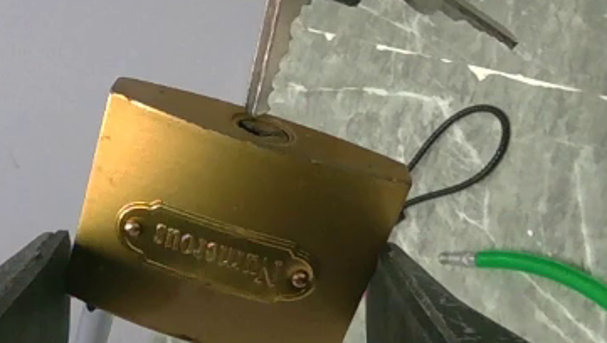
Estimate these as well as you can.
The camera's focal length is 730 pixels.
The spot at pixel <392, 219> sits 13 centimetres from the camera.
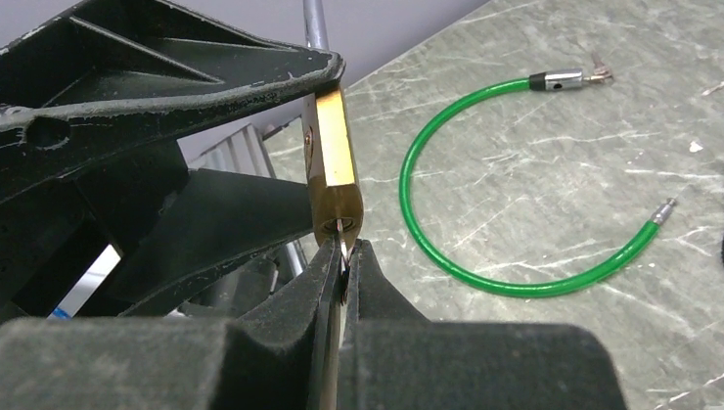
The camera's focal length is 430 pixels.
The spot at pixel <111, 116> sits 11 centimetres from the camera.
